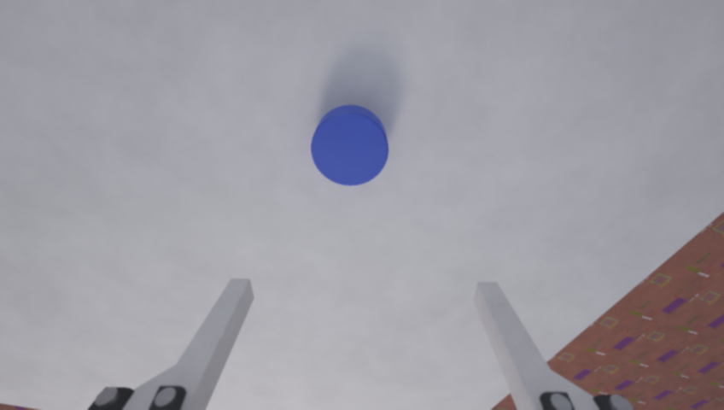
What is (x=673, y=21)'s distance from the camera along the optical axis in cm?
19.4

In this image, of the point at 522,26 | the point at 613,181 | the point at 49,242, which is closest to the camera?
the point at 522,26

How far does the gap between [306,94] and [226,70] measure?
0.056 meters

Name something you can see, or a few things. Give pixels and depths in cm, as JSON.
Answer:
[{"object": "cylinder", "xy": [350, 145], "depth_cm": 21.1}]

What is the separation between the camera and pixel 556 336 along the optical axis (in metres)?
0.357

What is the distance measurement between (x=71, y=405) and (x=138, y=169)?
445 mm

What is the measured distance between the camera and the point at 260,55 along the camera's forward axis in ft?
0.666

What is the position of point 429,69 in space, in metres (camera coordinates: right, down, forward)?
(0.047, -0.094, 0.208)

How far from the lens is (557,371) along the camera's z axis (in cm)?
146.1

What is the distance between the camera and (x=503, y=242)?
0.935 feet

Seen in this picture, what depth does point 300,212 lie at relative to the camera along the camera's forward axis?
0.878 ft

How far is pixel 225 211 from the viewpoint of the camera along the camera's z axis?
0.267m

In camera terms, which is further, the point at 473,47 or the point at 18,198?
the point at 18,198

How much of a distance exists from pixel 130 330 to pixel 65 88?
0.904ft

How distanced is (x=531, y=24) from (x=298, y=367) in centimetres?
42.8

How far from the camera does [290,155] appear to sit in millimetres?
240

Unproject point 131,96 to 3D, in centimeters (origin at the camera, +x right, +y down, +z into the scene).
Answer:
(-16.7, -7.8, 21.7)

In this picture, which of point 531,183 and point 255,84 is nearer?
point 255,84
